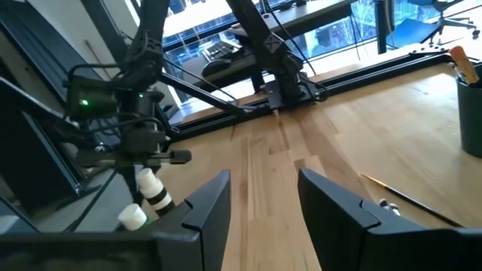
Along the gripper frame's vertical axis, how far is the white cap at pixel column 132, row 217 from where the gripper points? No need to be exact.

Down by 6 inches

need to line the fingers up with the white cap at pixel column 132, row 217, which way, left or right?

Left

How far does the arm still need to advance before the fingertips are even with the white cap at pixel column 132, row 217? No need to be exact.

Approx. 6 inches

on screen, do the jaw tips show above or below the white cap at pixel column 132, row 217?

Above

